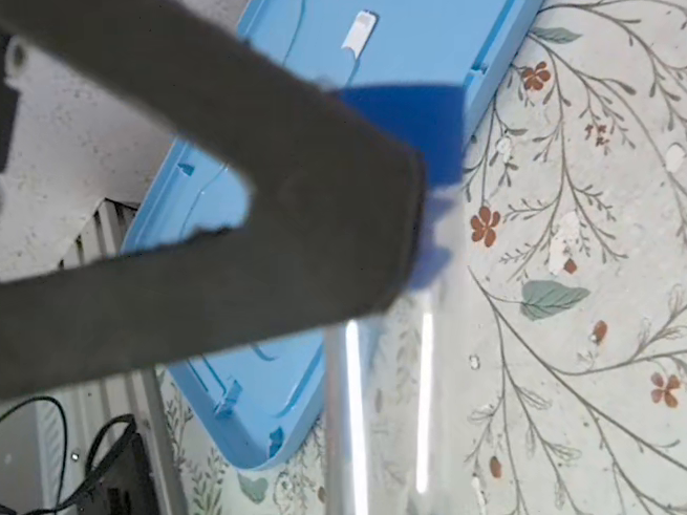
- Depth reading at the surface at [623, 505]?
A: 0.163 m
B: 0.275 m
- B
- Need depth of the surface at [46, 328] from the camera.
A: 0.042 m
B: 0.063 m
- B
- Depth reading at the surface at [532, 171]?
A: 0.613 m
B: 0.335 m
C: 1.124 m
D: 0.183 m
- B
